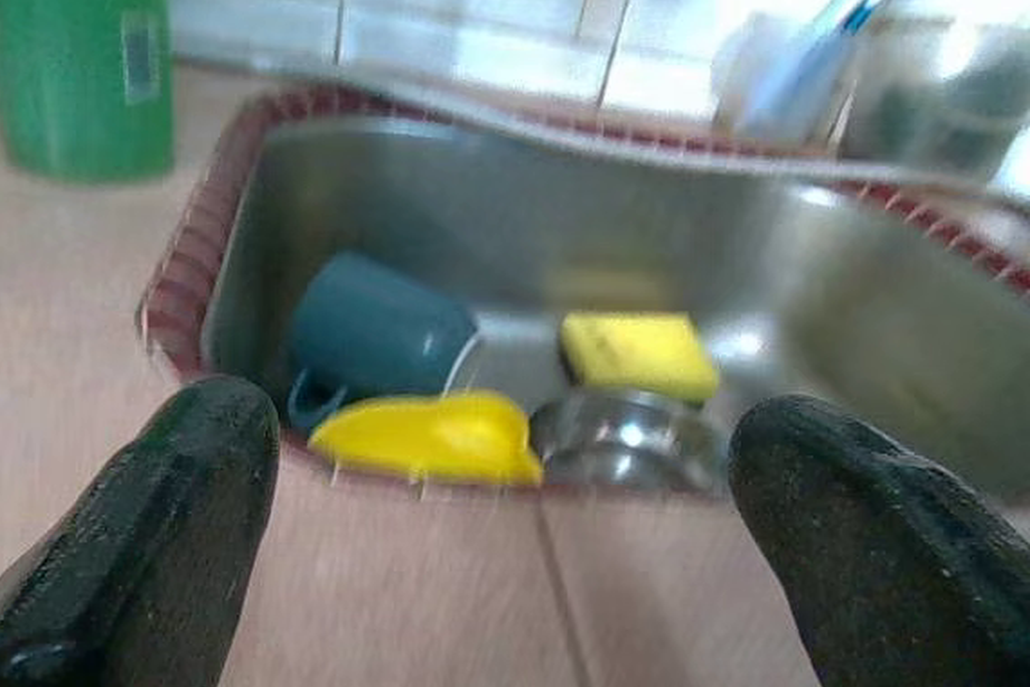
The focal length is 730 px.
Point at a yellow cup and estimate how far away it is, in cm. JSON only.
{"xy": [425, 436], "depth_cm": 34.9}
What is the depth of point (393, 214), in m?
0.465
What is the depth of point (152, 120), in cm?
26.8
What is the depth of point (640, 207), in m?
0.487
